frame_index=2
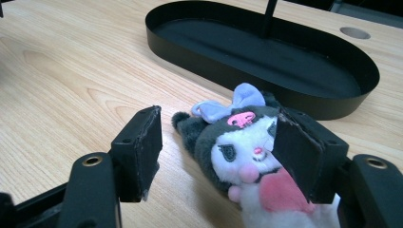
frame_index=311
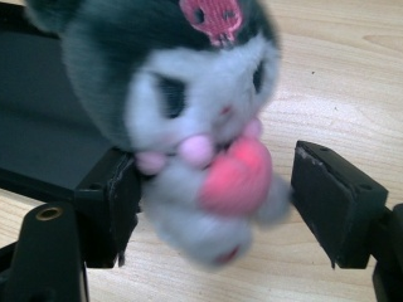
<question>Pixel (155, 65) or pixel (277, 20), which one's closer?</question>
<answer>Pixel (155, 65).</answer>
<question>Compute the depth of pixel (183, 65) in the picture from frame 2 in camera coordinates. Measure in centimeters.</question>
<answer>About 25.0 centimetres.</answer>
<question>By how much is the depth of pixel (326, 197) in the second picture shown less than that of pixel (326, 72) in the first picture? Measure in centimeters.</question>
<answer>17.6 centimetres.</answer>
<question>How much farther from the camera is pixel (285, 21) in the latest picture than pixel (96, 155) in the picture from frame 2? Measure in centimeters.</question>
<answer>17.2 centimetres.</answer>
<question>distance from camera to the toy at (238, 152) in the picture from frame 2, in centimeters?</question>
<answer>About 12.0 centimetres.</answer>
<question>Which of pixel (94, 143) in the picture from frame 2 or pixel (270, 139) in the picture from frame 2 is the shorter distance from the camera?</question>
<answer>Pixel (270, 139) in the picture from frame 2.</answer>
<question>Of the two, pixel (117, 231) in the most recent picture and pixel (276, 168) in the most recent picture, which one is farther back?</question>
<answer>Pixel (276, 168) in the most recent picture.</answer>
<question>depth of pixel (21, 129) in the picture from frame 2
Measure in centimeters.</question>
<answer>About 17.6 centimetres.</answer>
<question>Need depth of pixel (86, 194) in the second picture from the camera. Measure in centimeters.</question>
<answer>About 7.0 centimetres.</answer>
